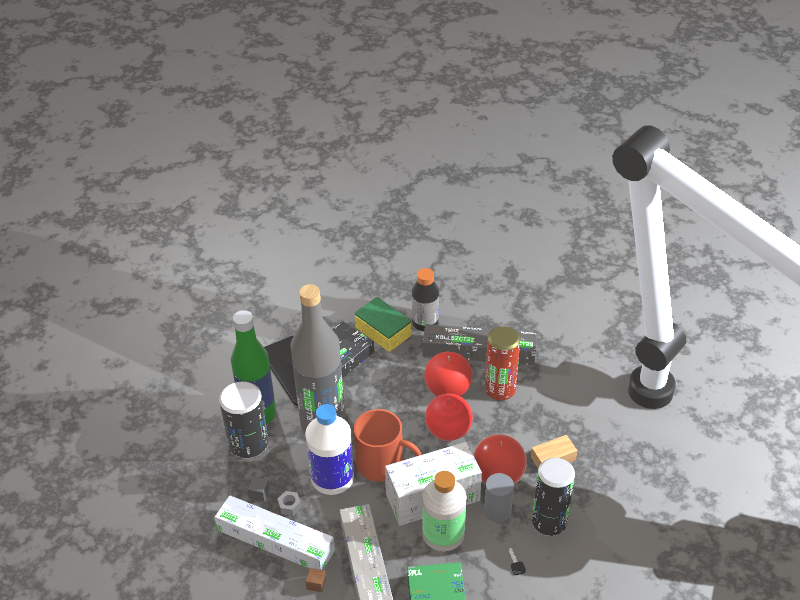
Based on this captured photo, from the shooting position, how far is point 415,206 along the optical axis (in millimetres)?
2228

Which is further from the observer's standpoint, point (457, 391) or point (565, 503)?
point (457, 391)

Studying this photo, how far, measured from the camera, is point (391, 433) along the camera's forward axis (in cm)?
176.9

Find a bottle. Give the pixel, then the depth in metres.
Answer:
[443,512], 1.589 metres

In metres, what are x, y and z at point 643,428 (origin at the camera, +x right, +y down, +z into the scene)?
(0.402, 0.212, 1.817)

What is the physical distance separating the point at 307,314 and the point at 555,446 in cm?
45.8

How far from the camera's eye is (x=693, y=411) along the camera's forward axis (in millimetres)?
1841

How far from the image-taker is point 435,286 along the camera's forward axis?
6.320 feet

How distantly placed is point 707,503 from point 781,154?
0.940 meters

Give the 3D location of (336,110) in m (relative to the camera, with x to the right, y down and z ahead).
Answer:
(-0.143, -0.425, 2.468)

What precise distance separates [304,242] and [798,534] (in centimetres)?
104.1

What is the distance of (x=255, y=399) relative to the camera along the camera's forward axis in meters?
1.715

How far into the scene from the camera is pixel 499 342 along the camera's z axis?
177.7cm

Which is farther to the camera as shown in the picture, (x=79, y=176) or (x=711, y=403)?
(x=79, y=176)

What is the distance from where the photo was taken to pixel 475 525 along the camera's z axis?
1689 millimetres

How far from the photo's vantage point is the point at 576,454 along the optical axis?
1.763m

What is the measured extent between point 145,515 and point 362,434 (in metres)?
0.360

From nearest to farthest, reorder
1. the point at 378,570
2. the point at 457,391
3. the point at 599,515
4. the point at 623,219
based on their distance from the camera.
the point at 378,570 < the point at 599,515 < the point at 457,391 < the point at 623,219
